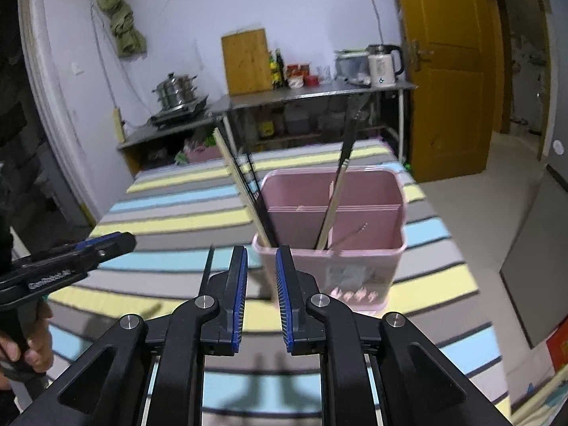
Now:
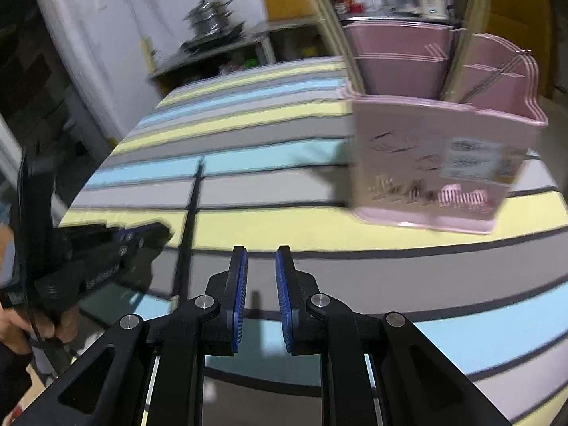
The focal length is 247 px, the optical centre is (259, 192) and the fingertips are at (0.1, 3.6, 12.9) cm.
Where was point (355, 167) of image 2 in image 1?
[268, 282]
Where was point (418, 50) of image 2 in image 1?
[316, 195]
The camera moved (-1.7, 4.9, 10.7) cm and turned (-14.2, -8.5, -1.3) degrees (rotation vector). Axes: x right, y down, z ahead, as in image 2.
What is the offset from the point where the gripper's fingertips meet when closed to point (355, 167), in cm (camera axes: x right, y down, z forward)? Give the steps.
In image 1: (268, 282)
Lens distortion: too large to triangulate
Depth by eye ≈ 16.3 cm
Right of the camera ≈ 6.7 cm
Down from the camera ≈ -1.8 cm
From the fingertips = (right, down, depth) - fingertips = (6.7, -1.8, 16.3) - (0.1, 3.6, 12.9) = (6.6, -5.4, 3.4) cm
Is that point where the fingertips would close? no
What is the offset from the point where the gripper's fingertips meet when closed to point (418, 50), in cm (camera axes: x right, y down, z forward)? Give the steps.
In image 1: (316, 195)
Lens distortion: too large to triangulate
Depth by eye ≈ 14.4 cm
Right of the camera ≈ 13.0 cm
Down from the camera ≈ -11.6 cm
From the fingertips = (right, down, depth) - fingertips = (13.0, -11.6, 14.4) - (0.1, 3.6, 12.9) = (12.9, -15.2, 1.5) cm
Is that point where the fingertips would close? no
